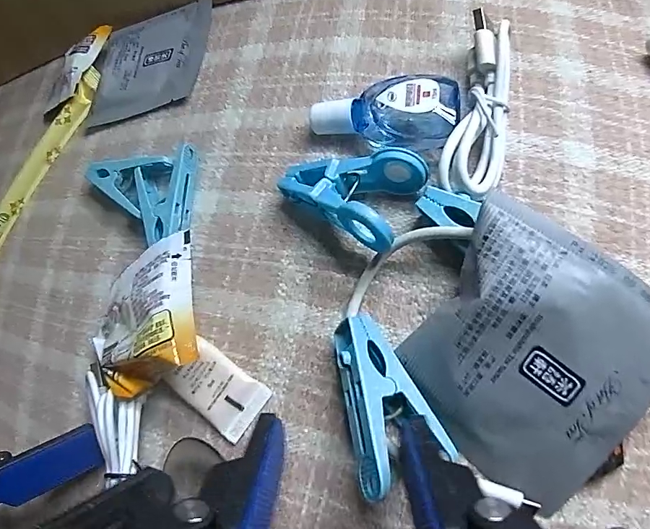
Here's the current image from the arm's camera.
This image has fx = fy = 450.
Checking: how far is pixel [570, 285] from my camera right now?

about 10.1 centimeters

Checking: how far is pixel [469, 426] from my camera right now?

about 11.4 centimeters

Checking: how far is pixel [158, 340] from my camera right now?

about 13.1 centimeters

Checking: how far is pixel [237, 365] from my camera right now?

about 15.2 centimeters

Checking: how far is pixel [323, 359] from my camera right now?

about 14.2 centimeters

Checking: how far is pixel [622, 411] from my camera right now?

about 9.3 centimeters

